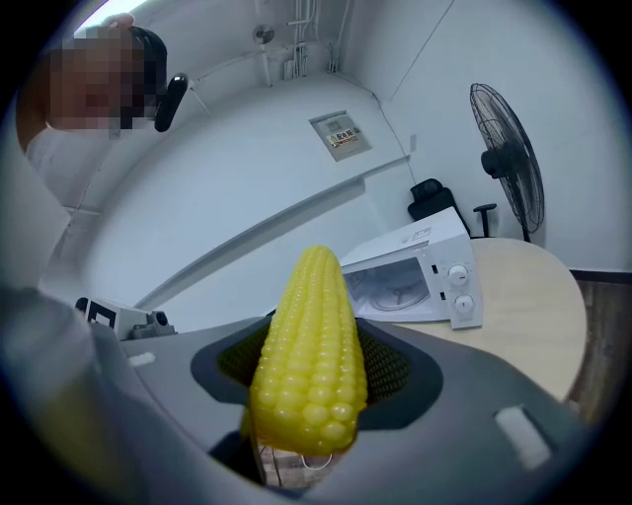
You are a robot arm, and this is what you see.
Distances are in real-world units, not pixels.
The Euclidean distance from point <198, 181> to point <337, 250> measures 1.469 meters.
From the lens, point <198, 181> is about 1.122 meters away.
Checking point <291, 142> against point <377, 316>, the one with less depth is point <377, 316>.
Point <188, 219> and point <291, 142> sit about 1.194 meters from each other.
